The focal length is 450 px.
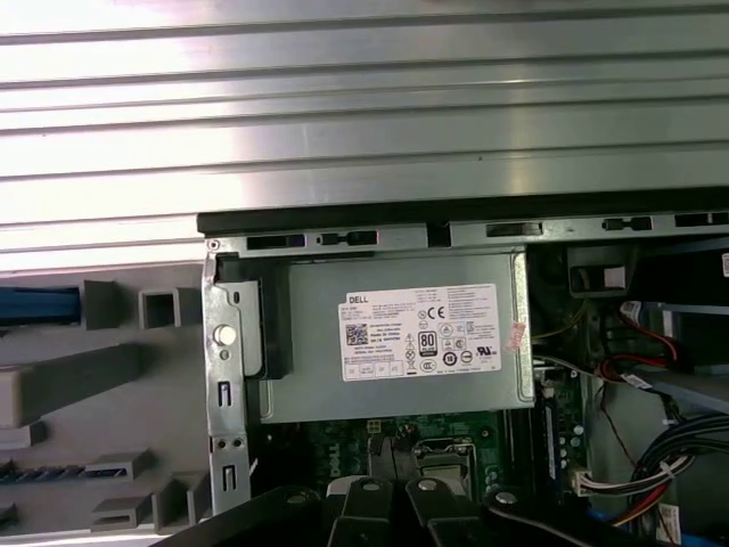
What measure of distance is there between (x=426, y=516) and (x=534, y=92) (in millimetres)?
375

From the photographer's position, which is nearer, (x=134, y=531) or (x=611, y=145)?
(x=134, y=531)

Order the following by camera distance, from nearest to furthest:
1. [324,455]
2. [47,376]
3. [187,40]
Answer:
[47,376] < [324,455] < [187,40]

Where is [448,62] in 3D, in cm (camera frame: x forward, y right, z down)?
(38.2, 7.2, -18.5)

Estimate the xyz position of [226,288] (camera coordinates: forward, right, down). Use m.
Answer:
(0.205, -0.062, 0.004)

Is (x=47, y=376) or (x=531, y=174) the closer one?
(x=47, y=376)

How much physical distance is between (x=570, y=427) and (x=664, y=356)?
0.10m

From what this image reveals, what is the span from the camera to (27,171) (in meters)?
0.38

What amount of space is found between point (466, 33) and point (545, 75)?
0.08m

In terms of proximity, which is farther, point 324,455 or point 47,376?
point 324,455

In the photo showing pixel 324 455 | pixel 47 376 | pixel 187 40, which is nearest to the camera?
pixel 47 376

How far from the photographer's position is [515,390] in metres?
0.22

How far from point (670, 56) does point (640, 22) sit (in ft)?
0.13

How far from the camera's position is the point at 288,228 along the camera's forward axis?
0.21 meters

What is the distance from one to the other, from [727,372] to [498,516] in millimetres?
248

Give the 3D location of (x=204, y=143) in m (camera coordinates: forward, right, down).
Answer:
(0.377, -0.133, -0.115)

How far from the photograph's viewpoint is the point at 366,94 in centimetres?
38.0

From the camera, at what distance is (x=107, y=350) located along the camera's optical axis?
0.33 meters

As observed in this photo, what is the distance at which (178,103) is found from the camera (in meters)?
0.38

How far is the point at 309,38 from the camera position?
1.245 feet

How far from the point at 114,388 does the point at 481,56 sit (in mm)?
398

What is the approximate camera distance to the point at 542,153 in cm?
38.2

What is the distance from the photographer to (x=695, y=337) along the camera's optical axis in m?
0.28
